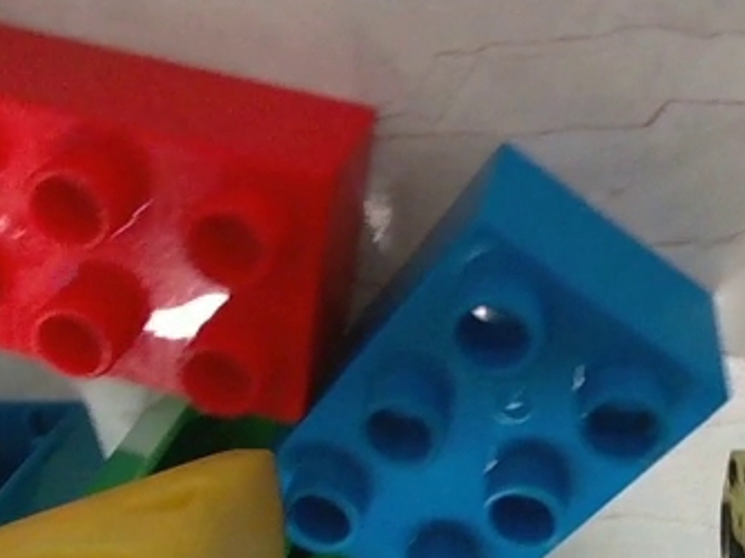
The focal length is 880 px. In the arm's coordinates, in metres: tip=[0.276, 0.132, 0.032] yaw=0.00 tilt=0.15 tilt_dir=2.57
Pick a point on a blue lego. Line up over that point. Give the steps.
Blue lego: pixel (538, 353)
Where the gripper would land: (500, 496)
Offset right in the picture ≈ 0.004 m
Offset up in the picture ≈ 0.019 m
Picture right, in the arm's axes = (cos(yaw), sin(yaw)) = (cos(0.00), sin(0.00)) = (1.000, 0.000)
Picture up, in the arm's axes = (-sin(yaw), cos(yaw)) = (0.000, 1.000)
Move = offset right * picture right + offset up * picture up = 0.004 * (1.000, 0.000) + 0.019 * (0.000, 1.000) = (0.004, 0.019) m
Target = tip + move = (0.276, 0.132) + (0.004, 0.019) = (0.280, 0.151) m
Distance to move = sqrt(0.004^2 + 0.019^2) = 0.019 m
Lined up before moving (within 0.02 m)? 0.019 < 0.02, so yes
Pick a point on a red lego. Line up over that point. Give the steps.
Red lego: pixel (88, 208)
Where the gripper would land: (500, 496)
Offset right in the picture ≈ -0.041 m
Offset up in the picture ≈ 0.032 m
Picture right, in the arm's axes = (cos(yaw), sin(yaw)) = (cos(0.00), sin(0.00)) = (1.000, 0.000)
Picture up, in the arm's axes = (-sin(yaw), cos(yaw)) = (0.000, 1.000)
Move = offset right * picture right + offset up * picture up = -0.041 * (1.000, 0.000) + 0.032 * (0.000, 1.000) = (-0.041, 0.032) m
Target = tip + move = (0.276, 0.132) + (-0.041, 0.032) = (0.235, 0.164) m
Distance to move = sqrt((-0.041)^2 + 0.032^2) = 0.052 m
Lined up before moving (within 0.02 m)? 0.052 >= 0.02, so no
